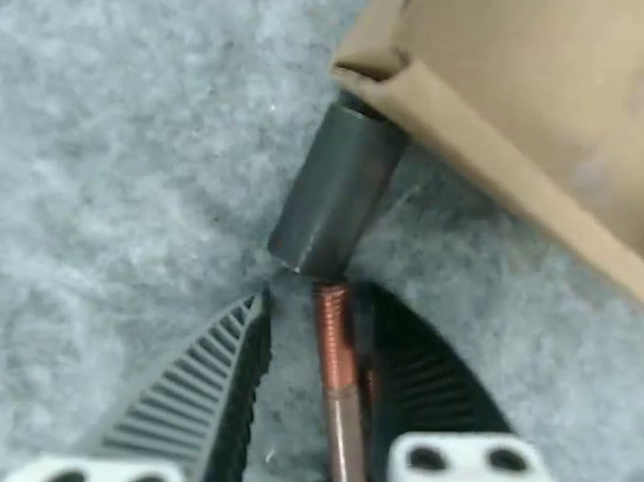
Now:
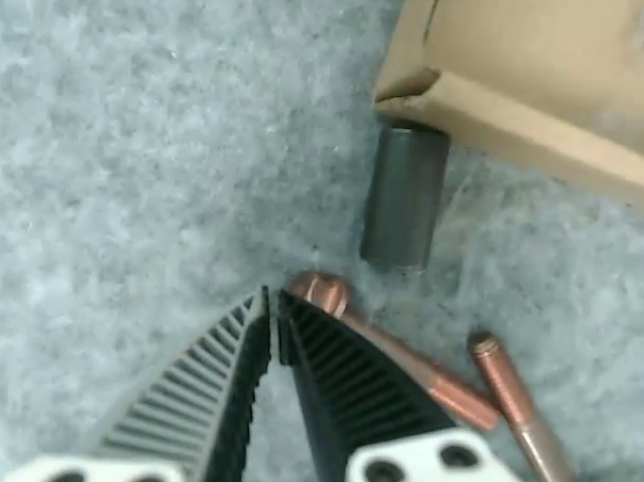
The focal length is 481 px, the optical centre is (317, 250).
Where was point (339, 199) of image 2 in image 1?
[260, 171]
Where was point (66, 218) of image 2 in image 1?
out of view
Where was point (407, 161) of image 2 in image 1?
[352, 150]
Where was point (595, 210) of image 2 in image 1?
[539, 259]
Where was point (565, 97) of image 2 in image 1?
[551, 125]
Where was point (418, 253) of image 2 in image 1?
[335, 259]
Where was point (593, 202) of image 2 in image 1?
[540, 249]
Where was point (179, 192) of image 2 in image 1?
[55, 105]
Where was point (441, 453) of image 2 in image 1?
on the gripper
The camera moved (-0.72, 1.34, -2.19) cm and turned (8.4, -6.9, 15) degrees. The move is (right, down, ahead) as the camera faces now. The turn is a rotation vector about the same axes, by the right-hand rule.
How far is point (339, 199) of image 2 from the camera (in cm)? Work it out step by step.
Same point in image 1: (260, 171)
Lens distortion: small
Corrected for the turn = (260, 171) rotated by (-8.4, 6.9, -15) degrees = (309, 251)
Disparity in y = 251 − 199 = 52 px
Pixels from centre = 251 − 250 = 1 px
Depth = (focal length × move down − pixels from centre × move ahead) ÷ disparity = (481 × 1.34 − 1 × (-2.19)) ÷ 52 = (644.54 − (-2.19)) ÷ 52 = 646.73 ÷ 52 = 12.4 cm
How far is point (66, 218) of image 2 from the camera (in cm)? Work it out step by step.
Same point in image 1: out of view, so can't triangulate
Estimated depth ≈ 12.1 cm
